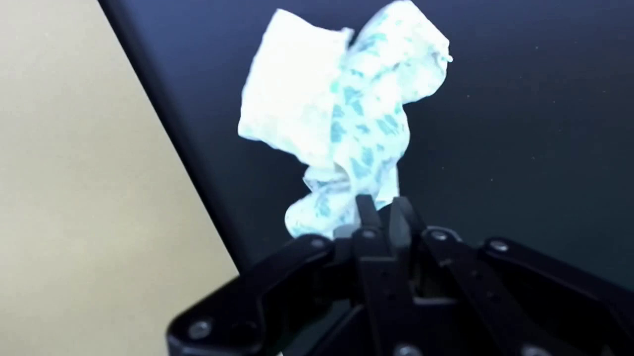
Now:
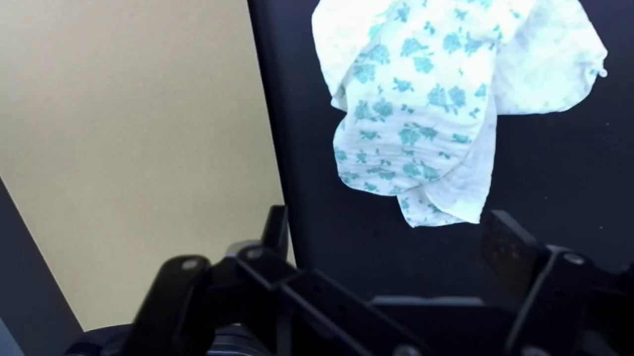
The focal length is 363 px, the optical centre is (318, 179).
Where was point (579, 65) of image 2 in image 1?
[431, 55]
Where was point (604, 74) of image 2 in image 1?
[451, 59]
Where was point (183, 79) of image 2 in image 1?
[85, 149]
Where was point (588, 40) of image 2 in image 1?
[431, 35]
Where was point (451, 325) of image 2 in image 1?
on the gripper
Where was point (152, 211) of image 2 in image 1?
[88, 286]
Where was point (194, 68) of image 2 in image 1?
[94, 136]
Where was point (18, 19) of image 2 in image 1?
out of view
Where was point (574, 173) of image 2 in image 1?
[457, 142]
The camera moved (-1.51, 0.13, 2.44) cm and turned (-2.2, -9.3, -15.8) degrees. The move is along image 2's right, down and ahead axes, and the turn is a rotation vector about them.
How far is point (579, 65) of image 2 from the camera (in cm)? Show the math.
Match in image 1: (431, 55)
Lens distortion: small
Without the rotation = (431, 55) rotated by (2.2, 9.3, 15.8) degrees = (536, 77)
Shift in x = 536 - 579 = -43 px
Pixels from centre = 536 - 318 = 218 px
Depth = (focal length * move right - pixels from centre * move ahead) / shift = (363 * (-1.51) - 218 * 2.44) / (-43) = (-548.13 - 531.92) / (-43) = -1080.05 / (-43) = 25.1 cm
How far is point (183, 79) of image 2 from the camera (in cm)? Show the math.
Match in image 1: (85, 149)
Lens distortion: small
Without the rotation = (85, 149) rotated by (2.2, 9.3, 15.8) degrees = (176, 88)
Shift in y = 88 - 79 = 9 px, too small to triangulate
Depth ~ 31.0 cm
